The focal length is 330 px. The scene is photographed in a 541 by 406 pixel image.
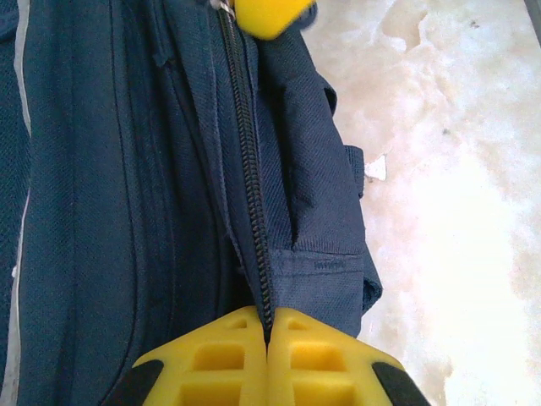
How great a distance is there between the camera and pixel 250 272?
0.290 ft

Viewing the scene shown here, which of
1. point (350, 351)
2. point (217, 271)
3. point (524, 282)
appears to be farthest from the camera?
point (524, 282)

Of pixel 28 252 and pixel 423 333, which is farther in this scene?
pixel 423 333

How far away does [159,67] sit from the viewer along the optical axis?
13.0cm

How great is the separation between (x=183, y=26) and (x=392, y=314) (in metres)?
0.152

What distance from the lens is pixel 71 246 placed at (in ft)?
0.406

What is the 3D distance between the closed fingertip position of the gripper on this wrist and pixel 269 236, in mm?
26

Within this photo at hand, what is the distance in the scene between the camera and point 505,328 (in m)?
0.149

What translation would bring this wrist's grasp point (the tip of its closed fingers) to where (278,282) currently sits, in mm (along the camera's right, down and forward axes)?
(3, -12, 4)

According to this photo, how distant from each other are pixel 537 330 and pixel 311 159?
132 mm

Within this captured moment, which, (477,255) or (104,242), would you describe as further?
(477,255)

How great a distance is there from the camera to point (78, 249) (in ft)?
0.405

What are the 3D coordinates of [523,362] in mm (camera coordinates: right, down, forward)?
(113, 68, 144)

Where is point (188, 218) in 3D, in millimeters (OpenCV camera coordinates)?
(-28, 5, 121)

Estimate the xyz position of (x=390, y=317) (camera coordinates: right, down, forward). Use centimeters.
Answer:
(6.0, 5.4, 16.0)

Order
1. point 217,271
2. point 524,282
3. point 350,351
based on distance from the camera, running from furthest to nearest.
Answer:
point 524,282
point 217,271
point 350,351

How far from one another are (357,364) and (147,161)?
102 millimetres

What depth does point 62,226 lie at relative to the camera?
0.125m

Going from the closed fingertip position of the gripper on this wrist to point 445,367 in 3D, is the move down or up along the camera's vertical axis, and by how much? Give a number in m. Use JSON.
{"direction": "down", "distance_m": 0.039}

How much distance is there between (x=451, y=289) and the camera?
15.9 cm

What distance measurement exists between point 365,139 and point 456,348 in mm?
117

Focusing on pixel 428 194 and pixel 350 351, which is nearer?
pixel 350 351

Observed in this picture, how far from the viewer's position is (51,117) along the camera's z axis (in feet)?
0.442

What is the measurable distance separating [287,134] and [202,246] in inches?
1.93

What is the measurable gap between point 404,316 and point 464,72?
0.491ft

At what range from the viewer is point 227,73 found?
0.341ft

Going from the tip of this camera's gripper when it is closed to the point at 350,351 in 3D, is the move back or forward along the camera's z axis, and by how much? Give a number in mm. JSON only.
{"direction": "back", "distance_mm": 25}
